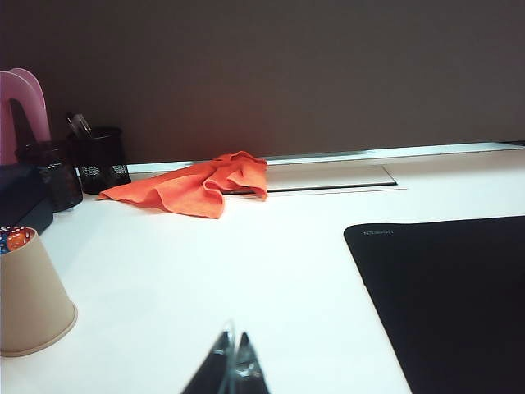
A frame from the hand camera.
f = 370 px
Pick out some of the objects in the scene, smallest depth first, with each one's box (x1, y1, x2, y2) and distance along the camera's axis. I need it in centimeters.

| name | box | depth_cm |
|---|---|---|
| brown paper cup | [0, 231, 77, 356] | 32.7 |
| black mouse pad | [345, 217, 525, 394] | 35.3 |
| black box | [0, 164, 53, 234] | 48.4 |
| pink plastic object | [0, 68, 51, 165] | 55.0 |
| orange cloth | [98, 151, 267, 218] | 60.0 |
| black mesh pen holder | [69, 127, 130, 195] | 62.7 |
| pen | [65, 112, 85, 139] | 63.3 |
| pen | [72, 114, 93, 138] | 63.6 |

